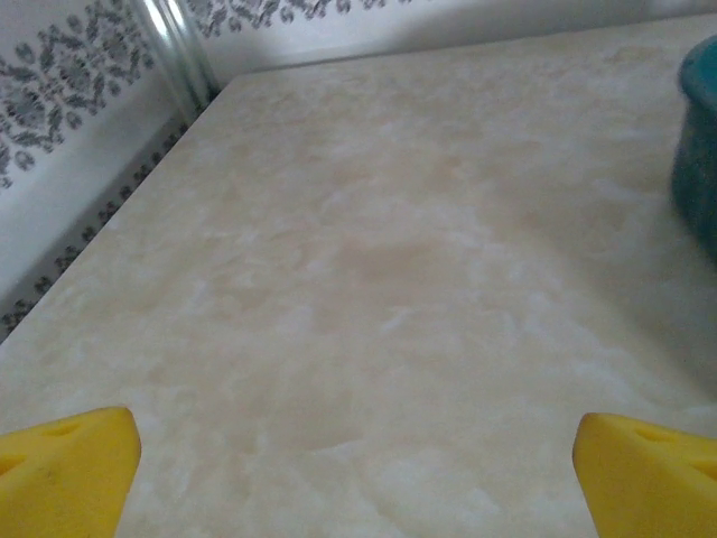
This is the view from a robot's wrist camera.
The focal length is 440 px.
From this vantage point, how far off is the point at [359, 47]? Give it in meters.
Along the camera's viewing axis, the point at [359, 47] is 0.441 meters out.

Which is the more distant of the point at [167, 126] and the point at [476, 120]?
Looking at the point at [167, 126] and the point at [476, 120], the one further back is the point at [167, 126].

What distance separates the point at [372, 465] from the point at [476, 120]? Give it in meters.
The Euclidean distance from the point at [372, 465] to the point at [476, 120] measures 0.241 meters.

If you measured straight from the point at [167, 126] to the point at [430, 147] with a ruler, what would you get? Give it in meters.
As the crow flies, the point at [167, 126] to the point at [430, 147] is 0.324 meters.

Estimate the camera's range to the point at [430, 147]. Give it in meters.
The depth of the point at [430, 147] is 0.294 meters.

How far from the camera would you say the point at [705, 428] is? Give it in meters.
Measured from the camera, the point at [705, 428] is 0.145 meters away.

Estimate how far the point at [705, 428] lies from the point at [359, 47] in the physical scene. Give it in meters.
The distance separating the point at [359, 47] and the point at [705, 428] is roughly 0.421 meters.

